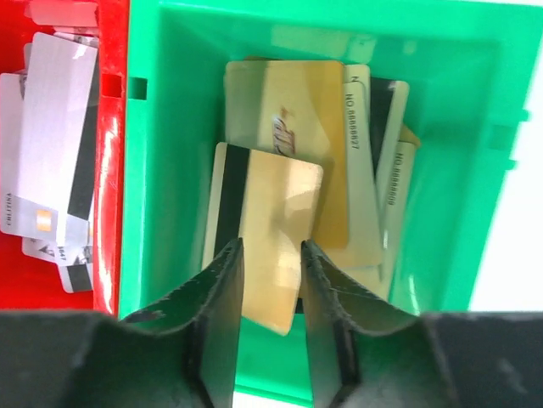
(1) Which way is the green bin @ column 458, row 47 from the gripper, left or right?
Solution: Right
(2) How far does the arm still need to advance before the fingertips are even with the green bin? A rough figure will do.
Solution: 22 mm
